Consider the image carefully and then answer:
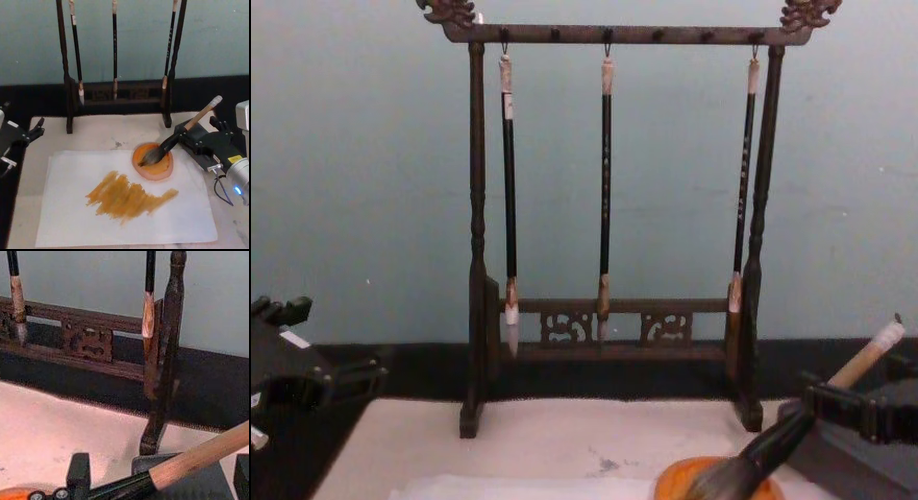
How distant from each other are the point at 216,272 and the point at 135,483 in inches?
11.48

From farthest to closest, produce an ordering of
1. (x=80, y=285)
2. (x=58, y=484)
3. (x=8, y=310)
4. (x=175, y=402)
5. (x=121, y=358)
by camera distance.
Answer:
(x=80, y=285) → (x=121, y=358) → (x=175, y=402) → (x=8, y=310) → (x=58, y=484)

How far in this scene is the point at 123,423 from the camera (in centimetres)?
35.3

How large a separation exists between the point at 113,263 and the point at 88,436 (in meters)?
0.23

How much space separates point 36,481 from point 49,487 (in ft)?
0.04

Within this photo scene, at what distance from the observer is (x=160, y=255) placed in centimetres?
43.1

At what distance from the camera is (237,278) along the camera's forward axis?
41.4 centimetres

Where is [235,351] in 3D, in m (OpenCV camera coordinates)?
(0.145, -0.031, 0.464)

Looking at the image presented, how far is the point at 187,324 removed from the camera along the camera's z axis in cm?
46.8

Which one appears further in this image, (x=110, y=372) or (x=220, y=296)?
(x=220, y=296)

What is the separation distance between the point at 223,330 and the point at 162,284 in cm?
9.7

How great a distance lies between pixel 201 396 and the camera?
391 millimetres

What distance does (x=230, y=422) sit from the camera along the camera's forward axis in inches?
14.04

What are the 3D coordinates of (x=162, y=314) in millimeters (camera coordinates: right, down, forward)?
(30, -49, 284)

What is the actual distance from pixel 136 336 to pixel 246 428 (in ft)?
1.00

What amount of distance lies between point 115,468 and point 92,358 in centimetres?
10.0

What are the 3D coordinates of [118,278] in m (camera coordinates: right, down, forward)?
(-0.007, -0.126, 0.467)

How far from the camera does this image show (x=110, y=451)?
1.070ft

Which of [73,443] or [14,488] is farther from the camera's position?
[73,443]

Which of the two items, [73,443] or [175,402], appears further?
[175,402]

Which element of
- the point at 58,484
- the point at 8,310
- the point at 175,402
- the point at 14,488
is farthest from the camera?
the point at 175,402

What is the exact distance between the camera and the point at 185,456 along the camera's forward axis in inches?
8.92

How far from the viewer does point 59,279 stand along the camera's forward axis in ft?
1.64
